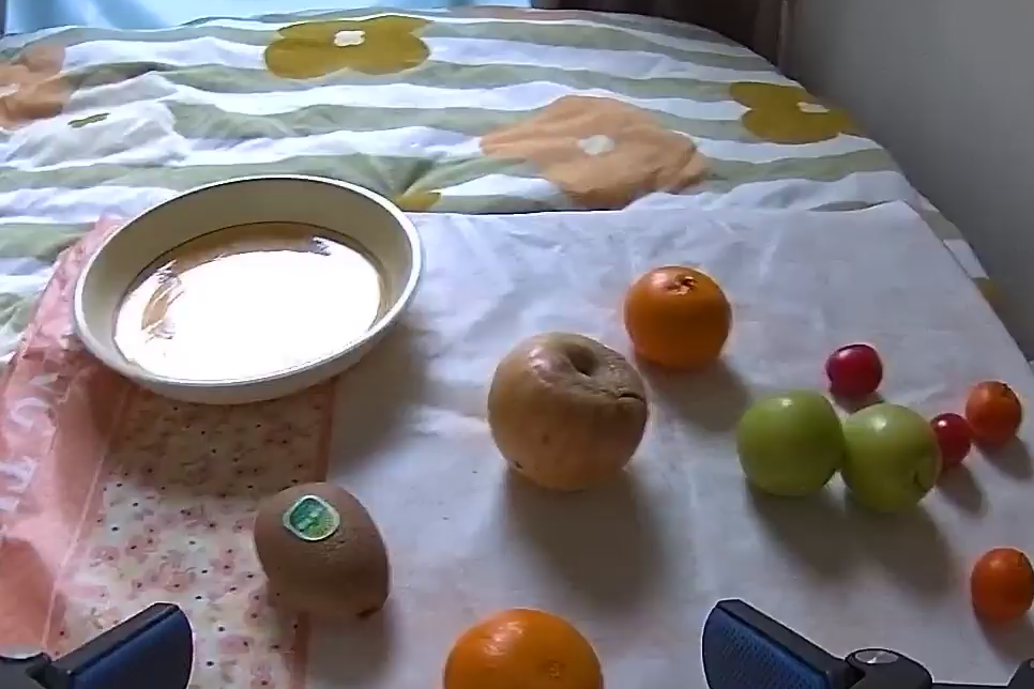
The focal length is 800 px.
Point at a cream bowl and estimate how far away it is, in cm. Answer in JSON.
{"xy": [346, 214], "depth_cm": 49.0}
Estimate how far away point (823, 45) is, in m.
1.310
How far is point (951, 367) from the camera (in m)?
0.442
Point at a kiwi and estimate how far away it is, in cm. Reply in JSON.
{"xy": [316, 537], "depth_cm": 30.7}
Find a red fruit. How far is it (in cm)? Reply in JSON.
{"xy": [851, 368], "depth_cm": 41.2}
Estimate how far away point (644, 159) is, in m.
0.961
